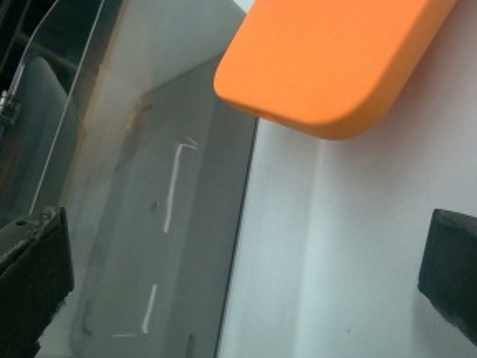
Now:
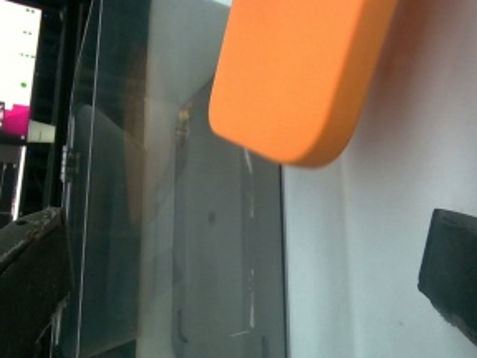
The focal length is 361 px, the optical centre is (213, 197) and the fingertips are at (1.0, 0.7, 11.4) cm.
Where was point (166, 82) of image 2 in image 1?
[136, 61]
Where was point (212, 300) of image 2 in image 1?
[135, 292]
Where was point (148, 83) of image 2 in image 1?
[111, 53]
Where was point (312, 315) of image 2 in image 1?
[253, 316]
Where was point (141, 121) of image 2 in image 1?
[88, 95]
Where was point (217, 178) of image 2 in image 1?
[170, 170]
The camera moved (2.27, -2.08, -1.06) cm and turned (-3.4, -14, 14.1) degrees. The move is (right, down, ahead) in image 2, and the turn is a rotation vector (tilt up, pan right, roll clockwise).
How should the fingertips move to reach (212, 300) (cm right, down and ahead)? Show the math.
Match in image 1: (135, 292)
Lens distortion: small
Corrected for the turn = (135, 292) rotated by (3.4, 14, -14.1) degrees = (246, 273)
Parallax in x = 246 - 212 = 34 px
Pixels from centre = 246 - 213 = 33 px
Depth = (focal length * move right - pixels from centre * move ahead) / parallax = (361 * 2.27 - 33 * (-1.06)) / 34 = (819.47 - (-34.98)) / 34 = 854.45 / 34 = 25.1 cm
Right of the camera = (x - centre x) * depth / focal length = (212 - 213) * 25.1 / 361 = -0.1 cm
Down from the camera = (y - centre y) * depth / focal length = (300 - 197) * 25.1 / 361 = 7.2 cm
Offset = (right, down, depth) - fingertips = (-0.1, 7.2, 25.1) - (1.0, 0.7, 11.4) = (-1.1, 6.5, 13.7) cm
Would closing now pinch that exact spot? no
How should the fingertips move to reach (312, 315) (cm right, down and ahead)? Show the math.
Match in image 1: (253, 316)
Lens distortion: small
Corrected for the turn = (253, 316) rotated by (3.4, 14, -14.1) degrees = (372, 275)
Parallax in x = 372 - 312 = 60 px
Pixels from centre = 372 - 213 = 159 px
Depth = (focal length * move right - pixels from centre * move ahead) / parallax = (361 * 2.27 - 159 * (-1.06)) / 60 = (819.47 - (-168.54)) / 60 = 988.01 / 60 = 16.5 cm
Right of the camera = (x - centre x) * depth / focal length = (312 - 213) * 16.5 / 361 = 4.5 cm
Down from the camera = (y - centre y) * depth / focal length = (315 - 197) * 16.5 / 361 = 5.4 cm
Offset = (right, down, depth) - fingertips = (4.5, 5.4, 16.5) - (1.0, 0.7, 11.4) = (3.5, 4.7, 5.1) cm
Would closing now pinch that exact spot? no
